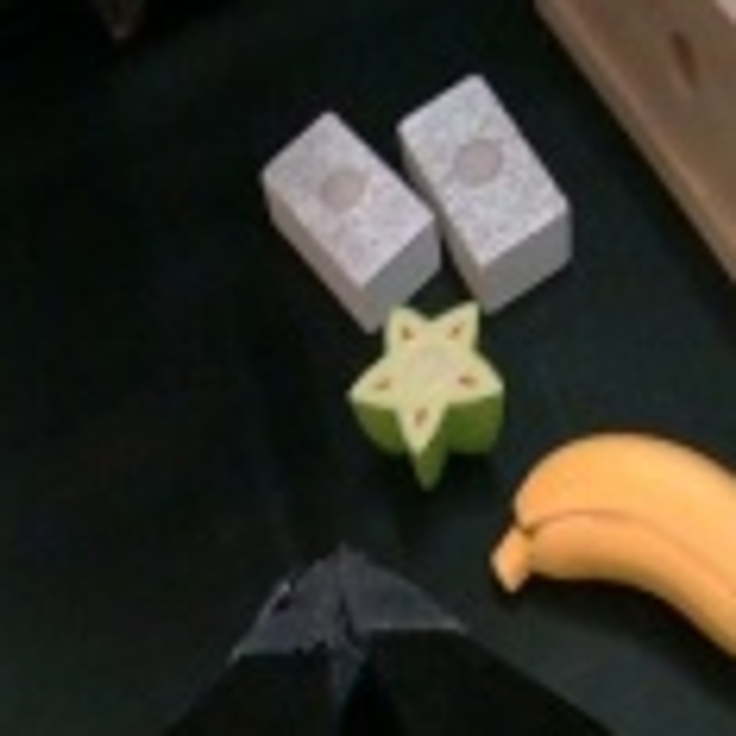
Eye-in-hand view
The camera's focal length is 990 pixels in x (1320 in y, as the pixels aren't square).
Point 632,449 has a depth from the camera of 0.299 m.
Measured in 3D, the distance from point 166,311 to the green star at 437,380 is 0.138 m.
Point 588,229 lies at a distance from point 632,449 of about 0.102 m.
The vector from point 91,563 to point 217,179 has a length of 0.151 m.
